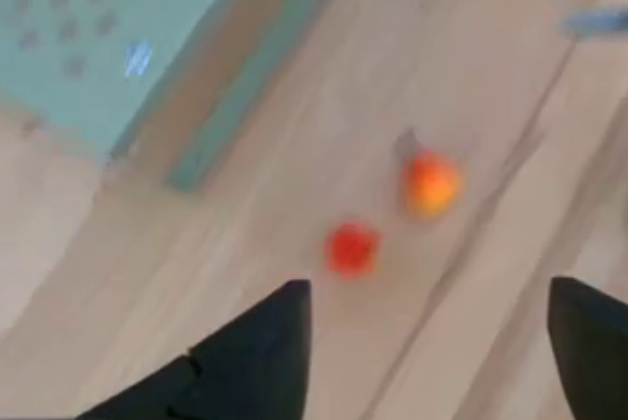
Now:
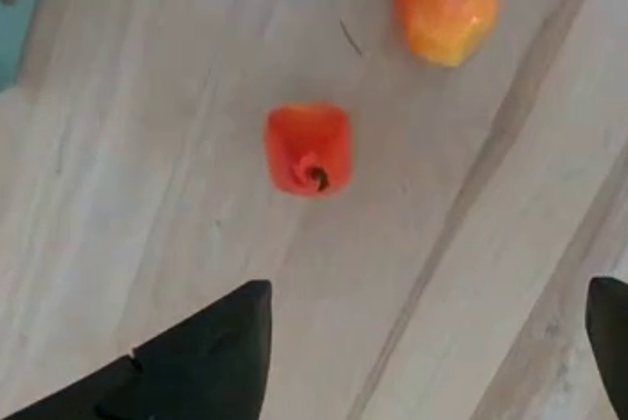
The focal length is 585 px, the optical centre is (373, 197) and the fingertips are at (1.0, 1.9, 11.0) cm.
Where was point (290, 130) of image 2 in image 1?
[348, 236]
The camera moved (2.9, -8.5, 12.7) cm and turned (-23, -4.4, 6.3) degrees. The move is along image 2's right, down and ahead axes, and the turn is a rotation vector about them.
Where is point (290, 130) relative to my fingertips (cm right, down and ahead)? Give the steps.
Match in image 1: (348, 236)
Lens distortion: small
With the camera's turn undone = (348, 236) rotated by (23, 4.4, -6.3) degrees = (384, -6)
Shift in y = -6 - 130 = -136 px
Pixels from centre = -6 - 197 = -203 px
Depth = (focal length · move down - pixels from centre · move ahead) / shift = (585 · (-8.5) - (-203) · 12.7) / (-136) = (-4972.5 - (-2578.1)) / (-136) = -2394.4 / (-136) = 17.6 cm
Right of the camera = (x - centre x) · depth / focal length = (290 - 373) · 17.6 / 585 = -2.5 cm
Down from the camera = (y - centre y) · depth / focal length = (130 - 197) · 17.6 / 585 = -2.0 cm
From the fingertips = (right, down, depth) - fingertips = (-2.5, -2.0, 17.6) - (1.0, 1.9, 11.0) = (-3.5, -3.9, 6.6) cm
Would closing now pinch that exact spot? no
